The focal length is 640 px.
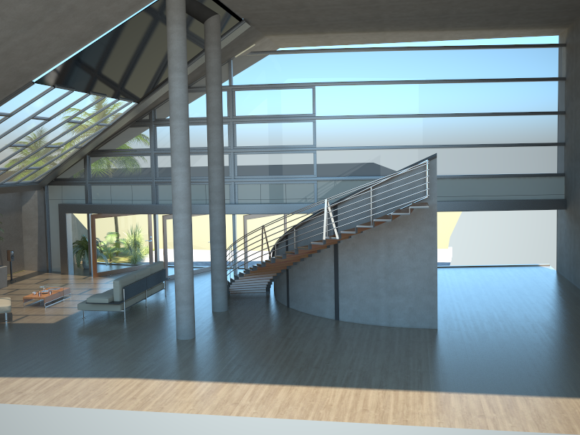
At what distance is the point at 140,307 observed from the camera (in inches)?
623

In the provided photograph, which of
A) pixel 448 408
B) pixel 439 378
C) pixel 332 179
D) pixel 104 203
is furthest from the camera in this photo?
pixel 104 203

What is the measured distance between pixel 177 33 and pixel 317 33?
6530 millimetres

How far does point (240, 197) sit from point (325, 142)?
299 centimetres

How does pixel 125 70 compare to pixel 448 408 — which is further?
pixel 125 70

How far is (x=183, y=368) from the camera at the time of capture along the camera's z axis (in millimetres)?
11082

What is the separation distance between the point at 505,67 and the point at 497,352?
381 inches

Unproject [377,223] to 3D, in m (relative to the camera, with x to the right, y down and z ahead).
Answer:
(1.71, 0.11, 12.37)

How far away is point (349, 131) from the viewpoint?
1833 centimetres

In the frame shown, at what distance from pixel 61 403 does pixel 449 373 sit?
20.0 ft

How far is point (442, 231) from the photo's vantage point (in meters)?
30.3

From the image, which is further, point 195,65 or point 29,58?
point 195,65

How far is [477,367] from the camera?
10751 millimetres

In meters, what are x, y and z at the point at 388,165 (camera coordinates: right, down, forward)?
(2.85, -1.50, 18.38)

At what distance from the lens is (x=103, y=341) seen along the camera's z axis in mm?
12868

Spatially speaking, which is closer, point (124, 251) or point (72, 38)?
point (72, 38)

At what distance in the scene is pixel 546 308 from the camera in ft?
48.3

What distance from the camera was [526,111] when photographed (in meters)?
18.2

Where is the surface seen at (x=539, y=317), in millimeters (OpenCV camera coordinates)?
(5495, 2193, 13980)

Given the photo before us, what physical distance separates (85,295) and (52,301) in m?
0.91

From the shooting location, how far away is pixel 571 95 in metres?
17.3

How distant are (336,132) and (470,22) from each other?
4710mm

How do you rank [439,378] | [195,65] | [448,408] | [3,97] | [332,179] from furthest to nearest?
[332,179], [195,65], [3,97], [439,378], [448,408]
